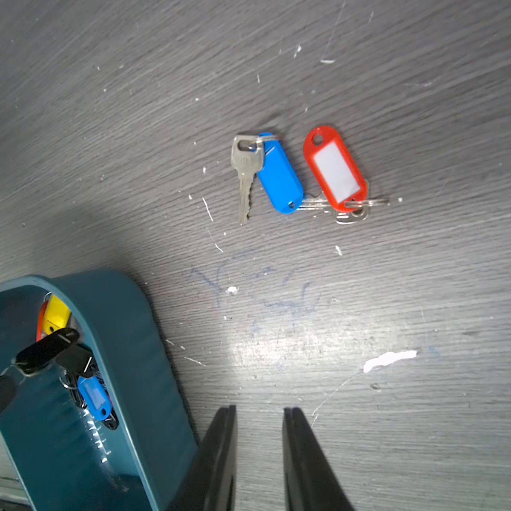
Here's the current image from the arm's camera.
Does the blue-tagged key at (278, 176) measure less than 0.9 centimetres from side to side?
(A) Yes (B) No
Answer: (B) No
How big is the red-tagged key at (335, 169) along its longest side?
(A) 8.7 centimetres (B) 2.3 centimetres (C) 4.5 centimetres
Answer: (C) 4.5 centimetres
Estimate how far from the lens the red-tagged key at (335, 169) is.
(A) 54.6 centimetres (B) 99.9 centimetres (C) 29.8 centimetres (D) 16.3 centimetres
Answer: (D) 16.3 centimetres
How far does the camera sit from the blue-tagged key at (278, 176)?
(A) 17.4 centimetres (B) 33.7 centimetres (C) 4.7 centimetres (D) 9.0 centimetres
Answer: (A) 17.4 centimetres
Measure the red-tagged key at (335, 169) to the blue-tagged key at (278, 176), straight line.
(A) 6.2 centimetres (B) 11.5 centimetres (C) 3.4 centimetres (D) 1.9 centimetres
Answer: (C) 3.4 centimetres
